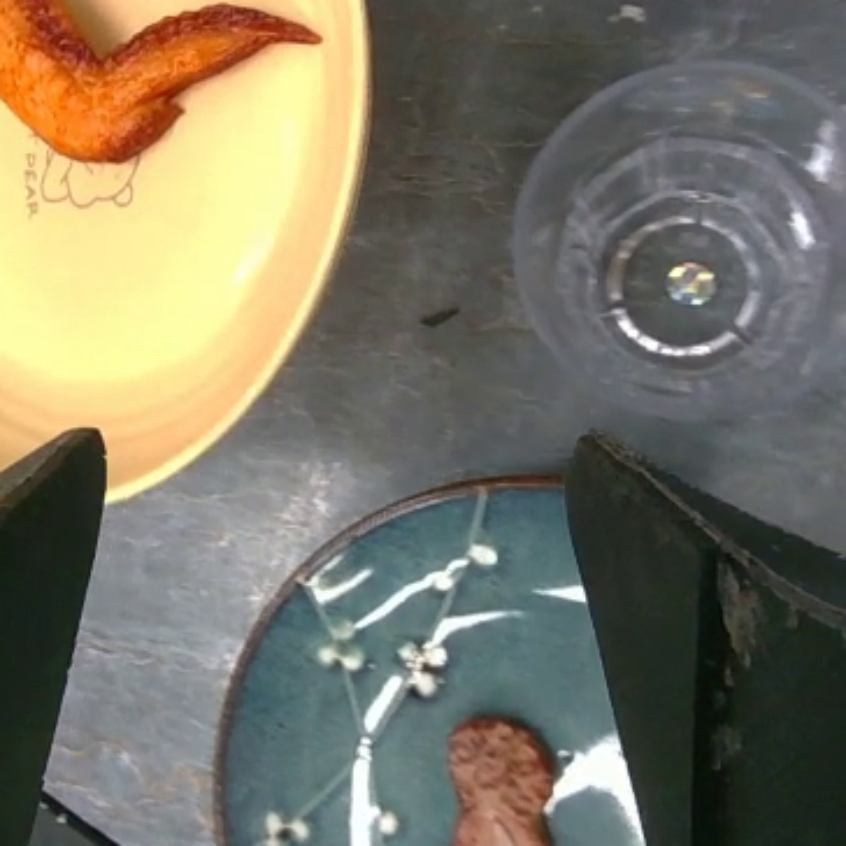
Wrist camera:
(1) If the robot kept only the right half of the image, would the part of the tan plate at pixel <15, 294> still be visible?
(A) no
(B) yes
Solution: A
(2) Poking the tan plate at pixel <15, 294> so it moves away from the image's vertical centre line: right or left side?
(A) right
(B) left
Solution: A
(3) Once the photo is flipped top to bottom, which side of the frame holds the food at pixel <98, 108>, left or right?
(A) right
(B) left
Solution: B
